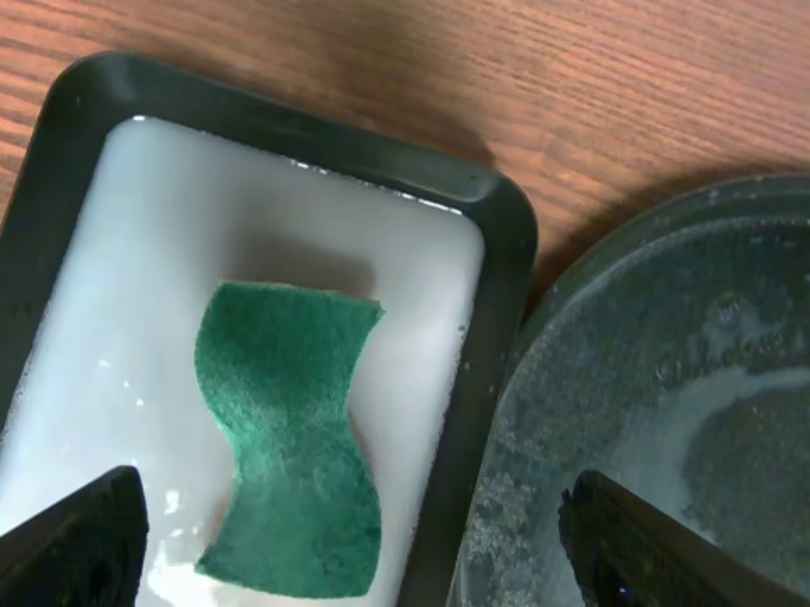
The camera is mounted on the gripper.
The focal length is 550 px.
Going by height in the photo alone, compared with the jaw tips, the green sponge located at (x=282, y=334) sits higher.
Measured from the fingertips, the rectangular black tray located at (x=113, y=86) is 18.6 cm away.
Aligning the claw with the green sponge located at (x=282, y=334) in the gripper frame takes 2.7 cm to the left and 2.8 cm down.
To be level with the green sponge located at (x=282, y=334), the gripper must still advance 10.7 cm.
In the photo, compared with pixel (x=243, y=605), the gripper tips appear higher.
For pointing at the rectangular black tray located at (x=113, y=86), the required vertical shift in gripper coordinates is up.
